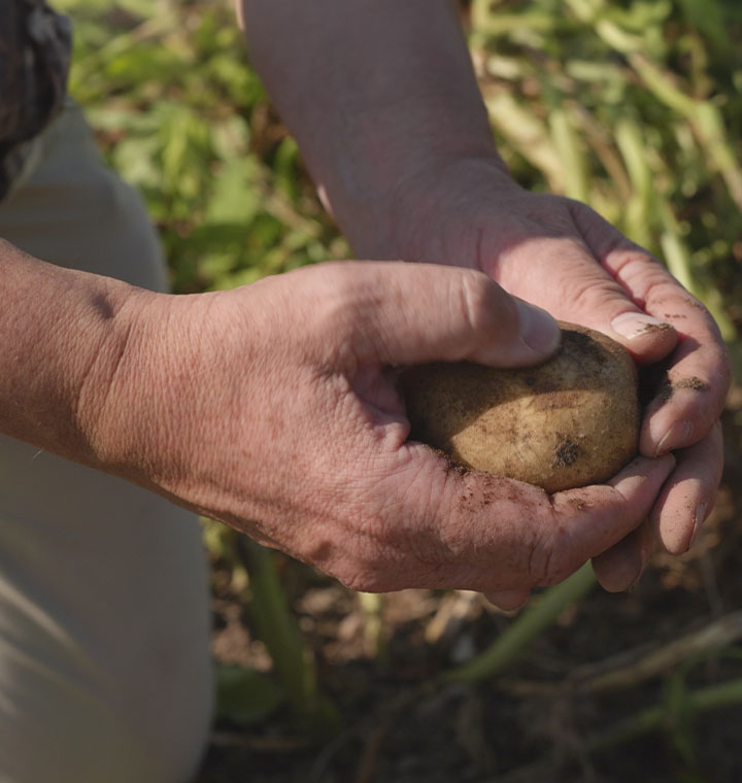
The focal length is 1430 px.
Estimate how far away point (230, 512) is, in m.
0.439
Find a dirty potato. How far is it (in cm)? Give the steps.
Pixel: (532, 412)
Edge pixels: (408, 414), (637, 412)
Size in pixels = √((637 − 408)² + (414 − 412)²) = 229 px
True size ≈ 7.4 cm
Depth = focal length × true size ÷ size in pixels = 1430 × 7.4 ÷ 229 = 46.2 cm
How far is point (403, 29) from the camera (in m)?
0.547
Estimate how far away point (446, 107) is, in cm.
54.4
